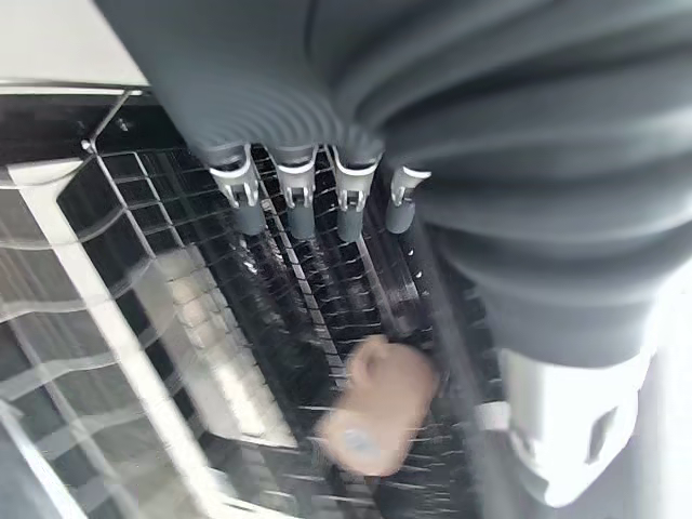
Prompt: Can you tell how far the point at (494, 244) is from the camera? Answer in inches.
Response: Looks like 2.7 in.

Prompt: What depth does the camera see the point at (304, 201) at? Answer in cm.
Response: 15.8 cm, roughly.

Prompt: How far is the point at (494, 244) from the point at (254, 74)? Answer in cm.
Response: My estimate is 5.7 cm.

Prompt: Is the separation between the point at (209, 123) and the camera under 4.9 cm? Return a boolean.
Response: False

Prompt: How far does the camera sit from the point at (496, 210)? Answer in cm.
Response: Approximately 6.2 cm.

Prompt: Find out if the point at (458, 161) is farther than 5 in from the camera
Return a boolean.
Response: False

